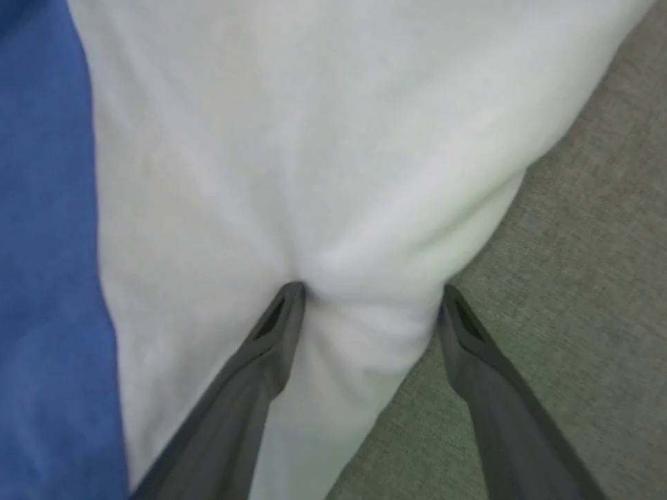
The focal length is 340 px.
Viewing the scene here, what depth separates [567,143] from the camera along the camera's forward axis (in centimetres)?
9.4

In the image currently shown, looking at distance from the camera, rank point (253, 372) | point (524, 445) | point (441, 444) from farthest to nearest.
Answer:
1. point (441, 444)
2. point (253, 372)
3. point (524, 445)

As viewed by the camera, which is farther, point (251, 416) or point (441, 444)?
point (441, 444)

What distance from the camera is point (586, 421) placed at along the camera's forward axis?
0.310 ft

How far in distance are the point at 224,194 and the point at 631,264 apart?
0.400ft

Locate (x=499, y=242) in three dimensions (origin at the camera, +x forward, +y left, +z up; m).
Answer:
(0.097, -0.049, 0.002)

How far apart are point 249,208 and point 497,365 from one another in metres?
0.08

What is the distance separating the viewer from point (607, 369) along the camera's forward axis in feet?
0.31

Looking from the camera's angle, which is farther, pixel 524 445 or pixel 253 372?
pixel 253 372

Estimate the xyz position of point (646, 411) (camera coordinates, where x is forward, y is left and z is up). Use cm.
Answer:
(9.2, -9.4, -4.9)

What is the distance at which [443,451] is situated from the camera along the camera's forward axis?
0.328 ft

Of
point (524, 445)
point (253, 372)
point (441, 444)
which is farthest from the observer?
point (441, 444)

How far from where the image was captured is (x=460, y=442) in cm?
9.9

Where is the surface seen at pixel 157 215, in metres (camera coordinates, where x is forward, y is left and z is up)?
(0.106, 0.052, 0.010)

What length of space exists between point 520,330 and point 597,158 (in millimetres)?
56

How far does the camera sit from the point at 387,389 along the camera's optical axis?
0.10 metres

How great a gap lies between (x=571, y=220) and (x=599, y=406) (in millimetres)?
57

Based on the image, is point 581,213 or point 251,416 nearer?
point 251,416

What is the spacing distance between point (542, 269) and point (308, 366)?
7.5 centimetres

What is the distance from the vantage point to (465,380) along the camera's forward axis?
78 mm

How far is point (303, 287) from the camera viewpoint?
10.6cm

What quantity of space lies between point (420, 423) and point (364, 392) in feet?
0.06

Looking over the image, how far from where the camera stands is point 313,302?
0.11 m
